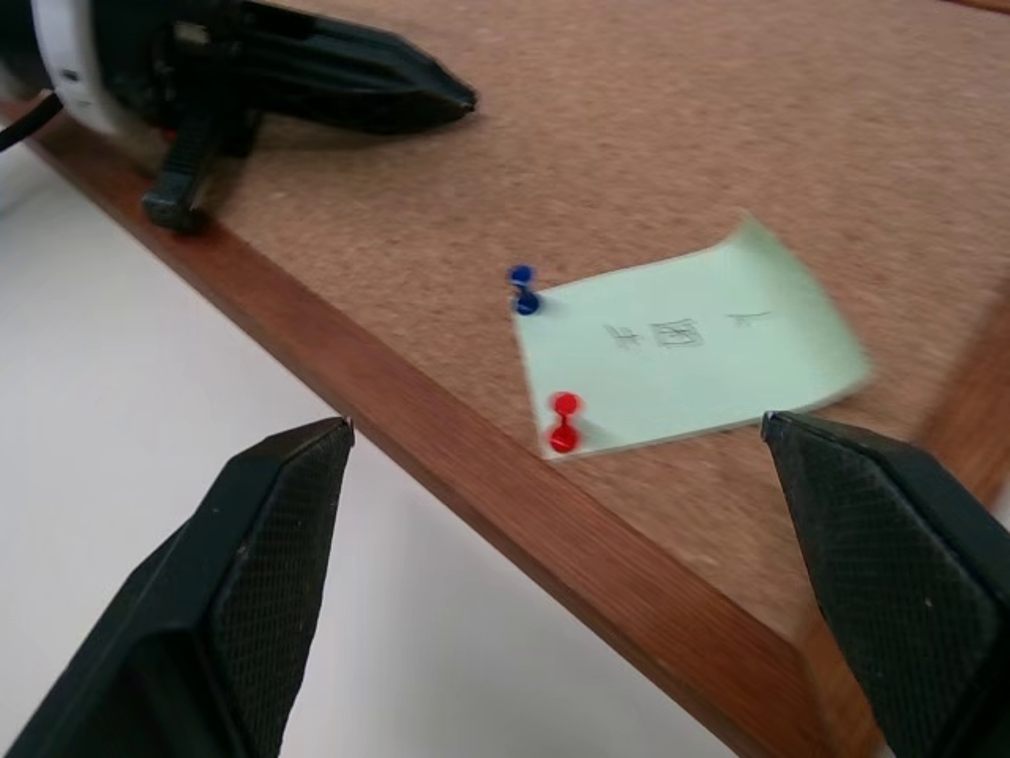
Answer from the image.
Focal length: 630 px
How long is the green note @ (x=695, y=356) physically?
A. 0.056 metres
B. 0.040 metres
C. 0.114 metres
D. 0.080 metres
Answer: D
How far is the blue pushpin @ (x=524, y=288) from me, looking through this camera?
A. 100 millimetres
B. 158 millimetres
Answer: B
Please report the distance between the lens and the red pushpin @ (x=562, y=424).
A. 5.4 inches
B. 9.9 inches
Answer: A
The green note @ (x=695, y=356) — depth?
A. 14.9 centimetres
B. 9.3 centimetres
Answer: A
